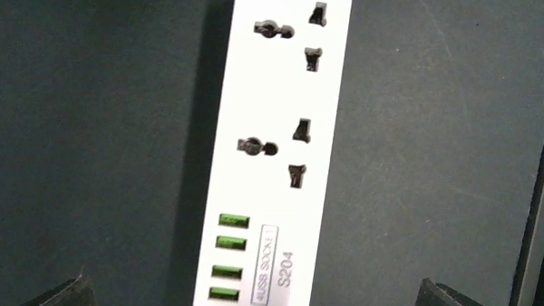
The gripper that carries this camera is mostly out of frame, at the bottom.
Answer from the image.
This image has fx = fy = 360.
Does aligning the hand with the white power strip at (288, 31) involve moving right?
A. Yes B. No
Answer: A
Along the direction of approach, how far does the white power strip lie ahead of the tips?
A. 165mm B. 32mm C. 96mm D. 56mm
Answer: C
